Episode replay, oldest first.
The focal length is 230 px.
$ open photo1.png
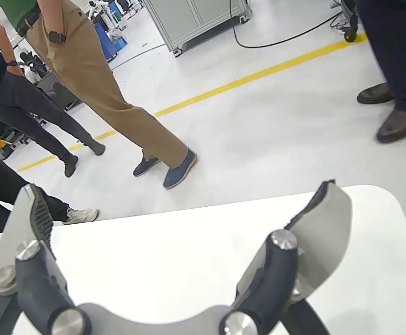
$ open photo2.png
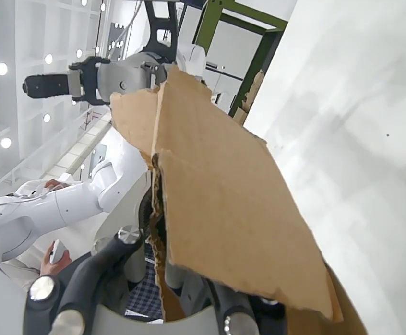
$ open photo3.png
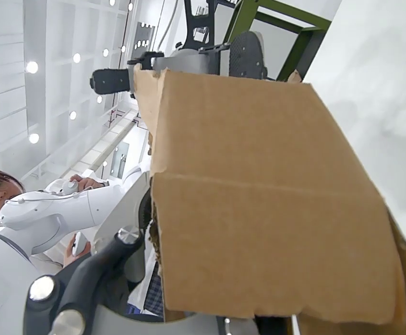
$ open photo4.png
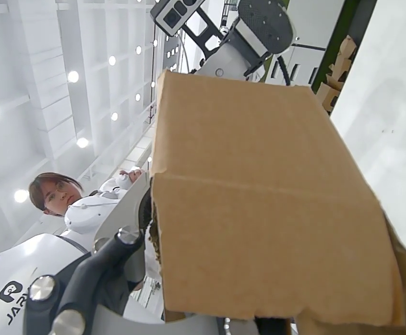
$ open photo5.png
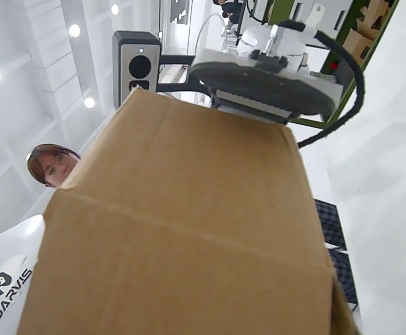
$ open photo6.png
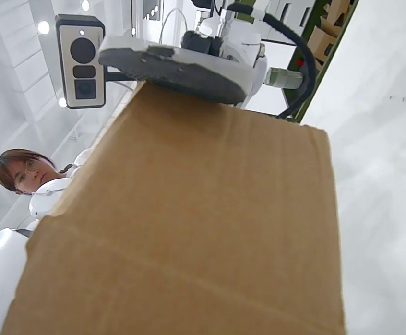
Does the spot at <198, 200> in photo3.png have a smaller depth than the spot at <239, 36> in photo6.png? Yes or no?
yes
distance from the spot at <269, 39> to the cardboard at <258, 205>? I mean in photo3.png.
approx. 1.1 m
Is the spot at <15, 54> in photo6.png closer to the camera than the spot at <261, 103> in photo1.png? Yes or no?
no
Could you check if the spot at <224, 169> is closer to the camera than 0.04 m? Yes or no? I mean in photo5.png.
no
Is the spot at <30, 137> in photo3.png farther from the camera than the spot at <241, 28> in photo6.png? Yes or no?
yes
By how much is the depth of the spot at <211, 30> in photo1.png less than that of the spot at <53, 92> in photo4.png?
1.0 m
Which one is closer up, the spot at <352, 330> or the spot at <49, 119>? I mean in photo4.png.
the spot at <352, 330>
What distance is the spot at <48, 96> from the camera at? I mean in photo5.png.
approx. 3.7 m
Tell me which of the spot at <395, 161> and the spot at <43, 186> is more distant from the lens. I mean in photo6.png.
the spot at <43, 186>
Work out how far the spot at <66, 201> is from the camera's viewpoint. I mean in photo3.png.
approx. 0.5 m
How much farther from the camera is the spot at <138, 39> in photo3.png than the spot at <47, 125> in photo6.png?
2.1 m
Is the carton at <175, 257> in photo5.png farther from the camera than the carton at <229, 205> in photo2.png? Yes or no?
no
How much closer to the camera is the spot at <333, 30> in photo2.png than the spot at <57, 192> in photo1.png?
1.5 m
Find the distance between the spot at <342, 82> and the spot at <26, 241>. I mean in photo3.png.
approx. 0.7 m
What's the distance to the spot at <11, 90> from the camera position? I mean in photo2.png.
approx. 3.6 m
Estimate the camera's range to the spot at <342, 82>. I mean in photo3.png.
approx. 0.4 m
